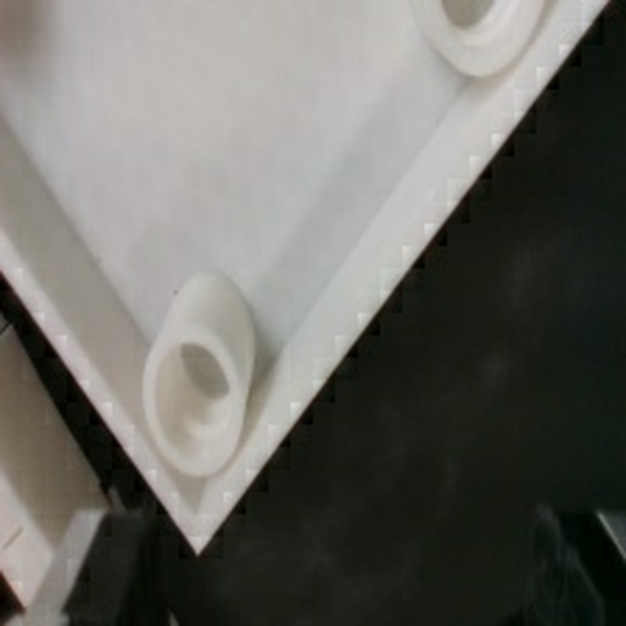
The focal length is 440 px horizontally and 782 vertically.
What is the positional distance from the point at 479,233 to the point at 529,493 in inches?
2.81

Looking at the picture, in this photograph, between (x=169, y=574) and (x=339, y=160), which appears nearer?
(x=339, y=160)

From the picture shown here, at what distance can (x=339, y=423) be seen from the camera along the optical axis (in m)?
0.18

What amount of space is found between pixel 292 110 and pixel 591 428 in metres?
0.14

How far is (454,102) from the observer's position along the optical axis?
0.15 m

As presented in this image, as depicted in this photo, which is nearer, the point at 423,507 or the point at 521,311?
the point at 521,311

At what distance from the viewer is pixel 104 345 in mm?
154

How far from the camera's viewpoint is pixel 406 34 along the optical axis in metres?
0.14

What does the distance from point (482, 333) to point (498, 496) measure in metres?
0.04

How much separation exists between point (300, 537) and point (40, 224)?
12.1 cm

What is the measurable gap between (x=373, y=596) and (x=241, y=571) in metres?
0.06

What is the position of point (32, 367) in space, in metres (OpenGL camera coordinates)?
(-0.112, -0.013, -0.175)

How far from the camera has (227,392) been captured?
0.17 m

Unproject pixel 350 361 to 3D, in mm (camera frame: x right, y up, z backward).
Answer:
(13, -12, -173)

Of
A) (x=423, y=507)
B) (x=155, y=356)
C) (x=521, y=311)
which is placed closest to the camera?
(x=155, y=356)

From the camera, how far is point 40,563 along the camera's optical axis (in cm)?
16.4

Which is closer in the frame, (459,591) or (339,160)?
(339,160)

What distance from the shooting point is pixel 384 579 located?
0.20 meters

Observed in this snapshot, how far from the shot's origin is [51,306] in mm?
142

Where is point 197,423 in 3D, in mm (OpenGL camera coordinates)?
(-43, -23, -158)

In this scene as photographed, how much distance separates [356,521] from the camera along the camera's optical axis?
0.625ft

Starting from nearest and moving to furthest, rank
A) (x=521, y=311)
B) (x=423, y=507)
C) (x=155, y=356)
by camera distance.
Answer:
(x=155, y=356)
(x=521, y=311)
(x=423, y=507)

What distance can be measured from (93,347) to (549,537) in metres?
0.14
